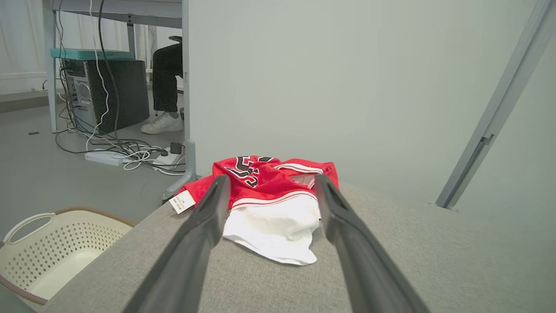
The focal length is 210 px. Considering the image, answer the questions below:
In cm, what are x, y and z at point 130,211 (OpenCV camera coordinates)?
(-60.6, 18.8, 87.0)

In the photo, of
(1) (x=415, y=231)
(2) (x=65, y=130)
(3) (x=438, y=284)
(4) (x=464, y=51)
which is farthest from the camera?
(2) (x=65, y=130)

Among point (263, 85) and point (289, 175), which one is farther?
point (263, 85)

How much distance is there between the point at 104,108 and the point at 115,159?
0.492m

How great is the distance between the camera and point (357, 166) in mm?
754

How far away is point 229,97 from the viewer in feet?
2.606

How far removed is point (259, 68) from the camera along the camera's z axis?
0.723 metres

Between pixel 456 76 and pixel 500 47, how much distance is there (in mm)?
121

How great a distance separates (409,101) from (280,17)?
47.2 cm

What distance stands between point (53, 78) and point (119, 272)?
1651 mm

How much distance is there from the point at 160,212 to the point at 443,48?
788mm

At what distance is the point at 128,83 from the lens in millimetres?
1537

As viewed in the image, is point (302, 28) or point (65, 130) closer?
point (302, 28)

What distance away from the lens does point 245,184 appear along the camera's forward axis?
34.2cm

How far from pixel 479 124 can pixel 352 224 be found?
31.27 inches

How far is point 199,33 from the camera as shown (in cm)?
73.5

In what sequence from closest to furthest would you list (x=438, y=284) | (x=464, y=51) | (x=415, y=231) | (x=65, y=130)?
1. (x=438, y=284)
2. (x=415, y=231)
3. (x=464, y=51)
4. (x=65, y=130)

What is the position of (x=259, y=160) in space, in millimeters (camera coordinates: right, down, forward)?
(-33, -12, 416)

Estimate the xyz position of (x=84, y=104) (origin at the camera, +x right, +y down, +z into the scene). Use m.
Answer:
(-1.238, -0.396, 1.320)

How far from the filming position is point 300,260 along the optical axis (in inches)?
9.92

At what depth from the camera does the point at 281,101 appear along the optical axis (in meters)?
0.744

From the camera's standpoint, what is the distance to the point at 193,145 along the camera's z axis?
0.930m

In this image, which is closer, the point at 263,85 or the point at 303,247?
the point at 303,247
